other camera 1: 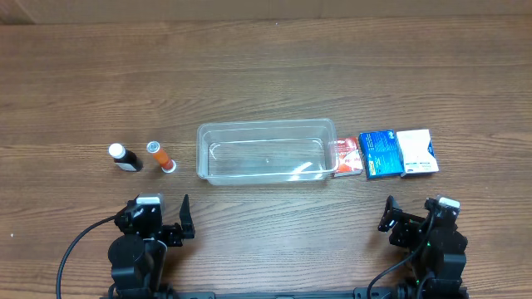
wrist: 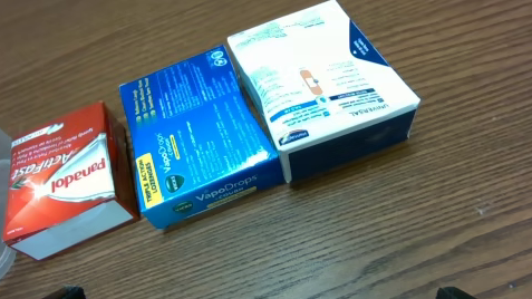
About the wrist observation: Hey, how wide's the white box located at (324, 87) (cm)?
About 7.8 cm.

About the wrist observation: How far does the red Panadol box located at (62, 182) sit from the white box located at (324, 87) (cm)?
About 16.7 cm.

